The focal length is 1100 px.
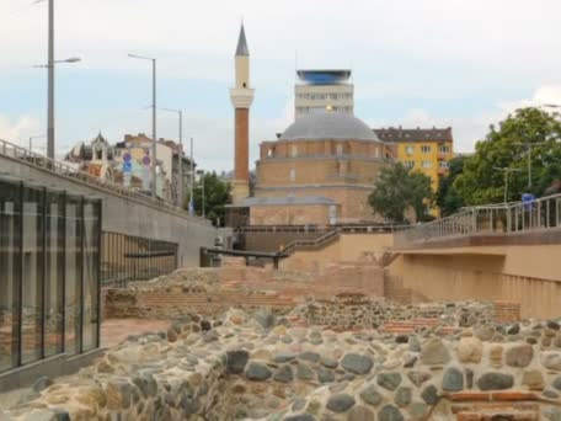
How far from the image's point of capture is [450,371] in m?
8.32

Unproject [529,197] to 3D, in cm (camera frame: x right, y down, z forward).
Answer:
(762, -39, 3369)

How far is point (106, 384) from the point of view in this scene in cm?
976

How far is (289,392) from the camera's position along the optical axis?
12.5 metres

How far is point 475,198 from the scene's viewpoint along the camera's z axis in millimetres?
73693

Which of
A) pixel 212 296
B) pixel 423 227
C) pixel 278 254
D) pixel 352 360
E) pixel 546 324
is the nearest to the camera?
pixel 352 360

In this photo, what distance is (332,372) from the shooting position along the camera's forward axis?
12.3 m

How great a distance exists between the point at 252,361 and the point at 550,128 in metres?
59.8

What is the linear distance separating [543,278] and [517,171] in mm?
41854

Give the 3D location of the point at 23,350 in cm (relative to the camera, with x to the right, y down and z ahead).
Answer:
(-478, 260, 2058)

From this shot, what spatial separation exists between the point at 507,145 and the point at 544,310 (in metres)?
44.5

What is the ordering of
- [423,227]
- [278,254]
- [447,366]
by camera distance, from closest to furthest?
1. [447,366]
2. [423,227]
3. [278,254]

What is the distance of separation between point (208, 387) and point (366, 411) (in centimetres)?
393

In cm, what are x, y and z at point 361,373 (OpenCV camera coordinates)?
(86, 173, 1171)

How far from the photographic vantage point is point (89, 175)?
42.5 metres

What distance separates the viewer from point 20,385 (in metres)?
19.8

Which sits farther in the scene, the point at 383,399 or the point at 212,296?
the point at 212,296

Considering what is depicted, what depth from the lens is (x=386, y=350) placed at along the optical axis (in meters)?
13.3

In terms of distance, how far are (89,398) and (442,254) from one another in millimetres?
37831

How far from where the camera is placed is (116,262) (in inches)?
1785

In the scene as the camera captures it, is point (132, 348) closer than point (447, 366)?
No

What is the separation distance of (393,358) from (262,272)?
35633 millimetres
